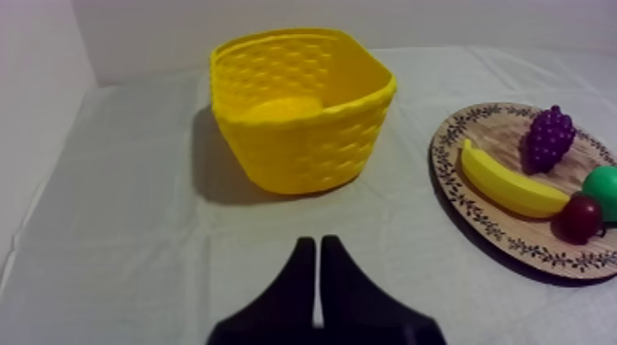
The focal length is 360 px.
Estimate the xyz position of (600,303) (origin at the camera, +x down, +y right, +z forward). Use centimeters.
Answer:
(13.2, 30.0, 25.5)

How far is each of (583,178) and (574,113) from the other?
0.647 feet

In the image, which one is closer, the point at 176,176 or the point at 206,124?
the point at 176,176

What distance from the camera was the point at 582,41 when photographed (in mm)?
709

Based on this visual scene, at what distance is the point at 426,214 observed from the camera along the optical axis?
1.200 feet

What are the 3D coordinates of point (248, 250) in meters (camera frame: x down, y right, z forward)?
(0.074, -0.059, 0.341)

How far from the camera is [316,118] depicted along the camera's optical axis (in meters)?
0.310

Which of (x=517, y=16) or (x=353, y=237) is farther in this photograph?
(x=517, y=16)

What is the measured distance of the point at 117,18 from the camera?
1.852 ft

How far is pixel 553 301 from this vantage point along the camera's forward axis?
269mm

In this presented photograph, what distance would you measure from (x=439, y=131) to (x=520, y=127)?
146 millimetres

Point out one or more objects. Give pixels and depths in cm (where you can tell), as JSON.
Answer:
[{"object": "basket", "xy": [298, 110]}, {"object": "board", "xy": [477, 216], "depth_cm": 34.7}]

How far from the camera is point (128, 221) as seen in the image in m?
0.373

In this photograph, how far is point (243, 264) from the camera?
0.328 metres

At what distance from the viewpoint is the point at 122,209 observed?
0.387 meters

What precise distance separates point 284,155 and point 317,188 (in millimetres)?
64

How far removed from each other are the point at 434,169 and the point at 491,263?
13.7 cm

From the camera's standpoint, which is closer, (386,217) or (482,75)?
(386,217)
